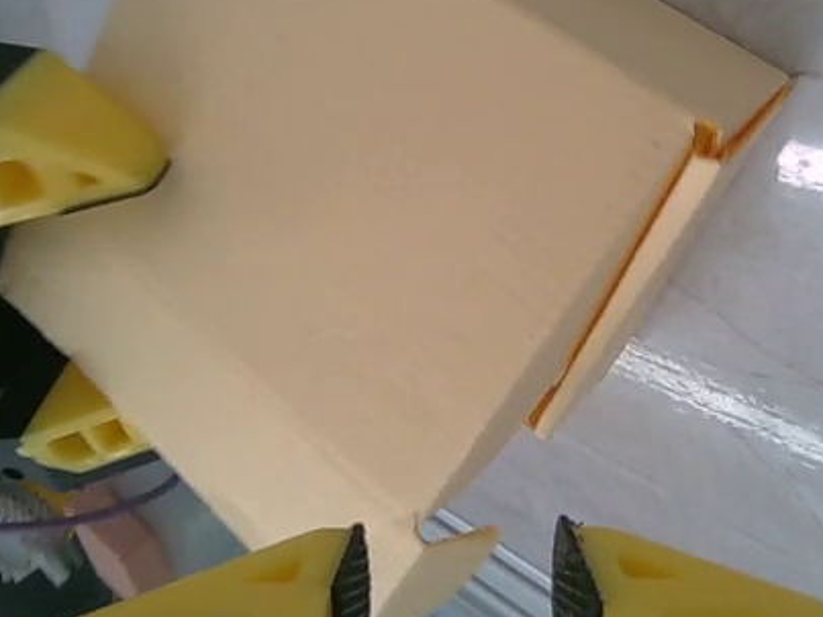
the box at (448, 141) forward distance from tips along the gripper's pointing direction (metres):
0.09
